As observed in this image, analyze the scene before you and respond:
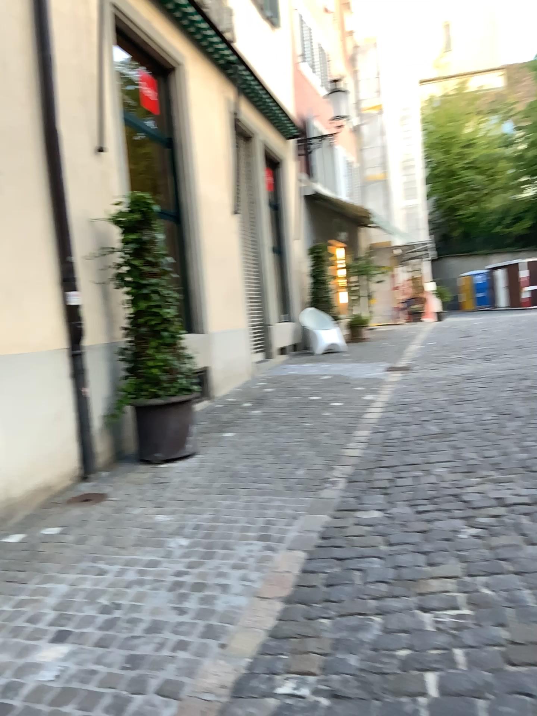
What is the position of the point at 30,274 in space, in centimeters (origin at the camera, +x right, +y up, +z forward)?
(-158, 51, 398)

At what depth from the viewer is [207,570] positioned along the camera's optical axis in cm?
292

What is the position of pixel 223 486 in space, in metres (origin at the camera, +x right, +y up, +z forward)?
(-0.30, -0.93, 4.09)

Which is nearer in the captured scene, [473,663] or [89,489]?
[473,663]

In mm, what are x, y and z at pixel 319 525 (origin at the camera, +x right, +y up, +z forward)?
(288, -981, 3336)

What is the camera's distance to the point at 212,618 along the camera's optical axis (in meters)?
2.50

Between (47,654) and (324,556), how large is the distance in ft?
4.30

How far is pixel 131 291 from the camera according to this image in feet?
15.8

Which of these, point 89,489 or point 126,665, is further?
point 89,489

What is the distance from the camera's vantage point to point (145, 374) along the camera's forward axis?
4820mm

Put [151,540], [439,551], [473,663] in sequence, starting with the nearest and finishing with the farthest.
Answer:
[473,663], [439,551], [151,540]

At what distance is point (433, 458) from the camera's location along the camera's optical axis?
4.22 m

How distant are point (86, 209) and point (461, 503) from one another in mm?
3450

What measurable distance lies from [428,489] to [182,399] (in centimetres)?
205

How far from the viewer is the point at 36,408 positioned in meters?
3.94

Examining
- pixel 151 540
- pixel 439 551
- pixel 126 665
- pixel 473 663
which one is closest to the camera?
pixel 473 663

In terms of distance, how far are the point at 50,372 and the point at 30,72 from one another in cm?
206

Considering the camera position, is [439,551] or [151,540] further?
[151,540]

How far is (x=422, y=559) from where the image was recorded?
278 centimetres

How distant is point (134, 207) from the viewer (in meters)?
4.81

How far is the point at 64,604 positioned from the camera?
2.73 meters

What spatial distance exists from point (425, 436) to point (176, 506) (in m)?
2.11

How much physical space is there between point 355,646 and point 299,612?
0.35 meters
